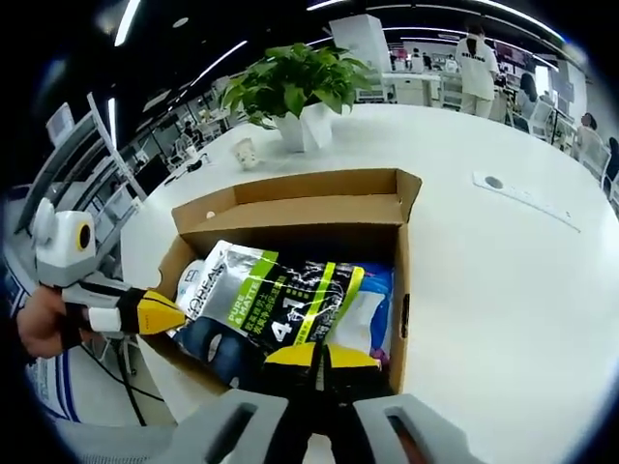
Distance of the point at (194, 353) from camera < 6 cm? No.
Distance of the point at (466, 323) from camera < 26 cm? Yes.
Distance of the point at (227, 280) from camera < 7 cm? No.
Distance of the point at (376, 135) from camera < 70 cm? Yes.
